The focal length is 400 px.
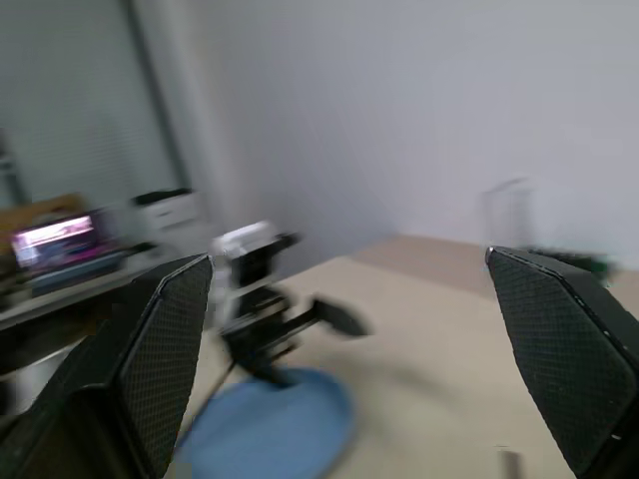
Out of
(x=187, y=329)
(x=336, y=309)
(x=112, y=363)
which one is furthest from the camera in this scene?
(x=336, y=309)

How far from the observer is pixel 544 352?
7.8 cm

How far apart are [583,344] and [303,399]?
0.443 m

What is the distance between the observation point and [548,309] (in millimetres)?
76

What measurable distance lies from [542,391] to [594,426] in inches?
0.59

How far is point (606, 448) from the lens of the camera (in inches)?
2.43

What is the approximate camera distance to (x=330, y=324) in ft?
1.367

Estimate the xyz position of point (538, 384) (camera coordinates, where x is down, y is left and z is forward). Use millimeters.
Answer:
(30, -46, 80)

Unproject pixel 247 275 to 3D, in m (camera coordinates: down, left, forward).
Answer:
(0.036, 0.066, 0.396)

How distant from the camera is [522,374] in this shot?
8.8cm

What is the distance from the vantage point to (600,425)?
0.063 m

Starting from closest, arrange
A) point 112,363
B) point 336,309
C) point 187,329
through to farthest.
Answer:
point 112,363 < point 187,329 < point 336,309

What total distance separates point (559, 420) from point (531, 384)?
1.1cm

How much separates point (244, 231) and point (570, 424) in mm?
342

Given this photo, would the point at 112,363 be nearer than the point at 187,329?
Yes

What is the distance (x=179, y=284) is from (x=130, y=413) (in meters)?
0.026

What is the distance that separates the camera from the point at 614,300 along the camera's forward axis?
68 mm

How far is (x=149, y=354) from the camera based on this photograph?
66mm

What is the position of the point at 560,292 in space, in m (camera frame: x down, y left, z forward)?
(0.010, -0.046, 0.072)

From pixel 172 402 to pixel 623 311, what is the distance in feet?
0.267

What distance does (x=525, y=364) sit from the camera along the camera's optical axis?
0.282 ft
